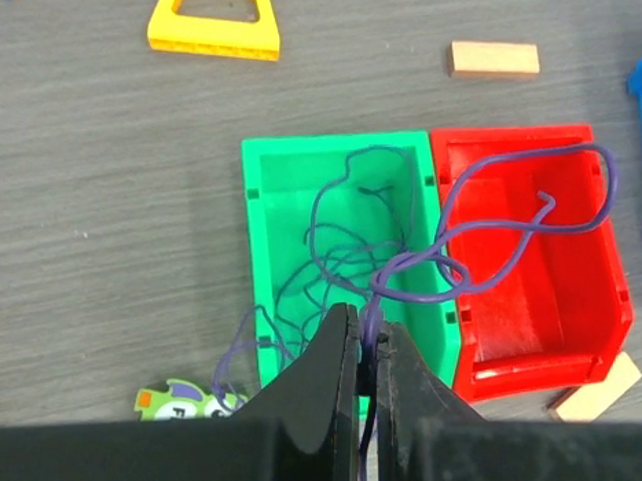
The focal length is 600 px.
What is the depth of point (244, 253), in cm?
42.6
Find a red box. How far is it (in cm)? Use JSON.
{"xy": [546, 323], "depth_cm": 45.8}
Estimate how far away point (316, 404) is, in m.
0.09
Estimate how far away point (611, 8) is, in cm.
54.0
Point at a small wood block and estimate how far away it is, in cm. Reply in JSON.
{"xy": [481, 58], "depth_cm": 48.6}
